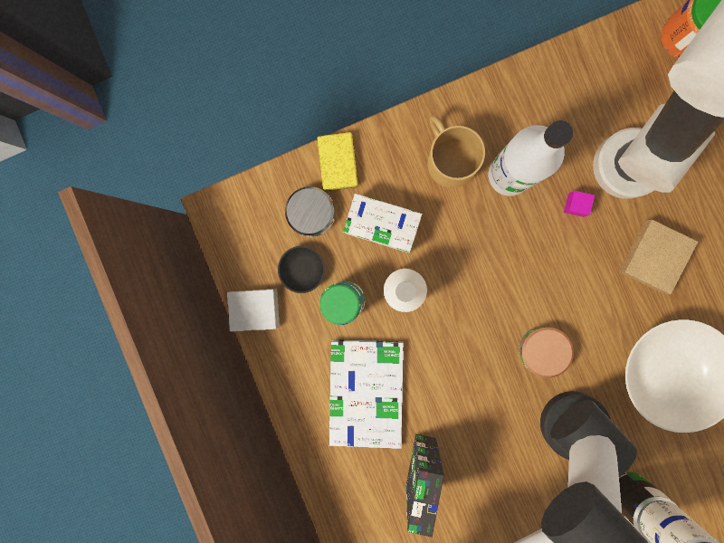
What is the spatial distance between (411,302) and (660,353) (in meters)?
0.454

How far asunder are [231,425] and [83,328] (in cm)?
95.7

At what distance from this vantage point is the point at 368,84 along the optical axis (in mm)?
1638

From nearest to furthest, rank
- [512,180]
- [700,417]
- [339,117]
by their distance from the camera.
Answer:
[512,180]
[700,417]
[339,117]

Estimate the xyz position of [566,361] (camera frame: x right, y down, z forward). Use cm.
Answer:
(33.9, 15.0, 93.5)

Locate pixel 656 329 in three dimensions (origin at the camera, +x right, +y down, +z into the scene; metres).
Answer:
(0.482, 0.096, 0.920)

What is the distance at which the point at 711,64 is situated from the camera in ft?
1.699

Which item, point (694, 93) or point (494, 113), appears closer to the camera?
point (694, 93)

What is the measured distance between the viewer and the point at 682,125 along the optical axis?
0.668 meters

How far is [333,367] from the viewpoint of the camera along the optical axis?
97.6 centimetres

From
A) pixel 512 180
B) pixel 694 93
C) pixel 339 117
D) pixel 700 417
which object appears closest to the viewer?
pixel 694 93

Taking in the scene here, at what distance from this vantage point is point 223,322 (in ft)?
3.771

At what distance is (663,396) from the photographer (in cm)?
95.4

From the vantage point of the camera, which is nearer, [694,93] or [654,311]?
[694,93]

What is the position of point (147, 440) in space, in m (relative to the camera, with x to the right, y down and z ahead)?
(-0.648, 0.508, 1.693)

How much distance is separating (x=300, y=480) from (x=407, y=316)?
349 millimetres

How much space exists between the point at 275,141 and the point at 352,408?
95.4cm

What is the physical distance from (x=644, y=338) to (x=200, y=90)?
1.369 metres

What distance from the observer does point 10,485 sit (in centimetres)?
172.3

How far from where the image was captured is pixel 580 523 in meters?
0.643

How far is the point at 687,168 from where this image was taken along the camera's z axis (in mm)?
795

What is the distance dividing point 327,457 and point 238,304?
0.313m
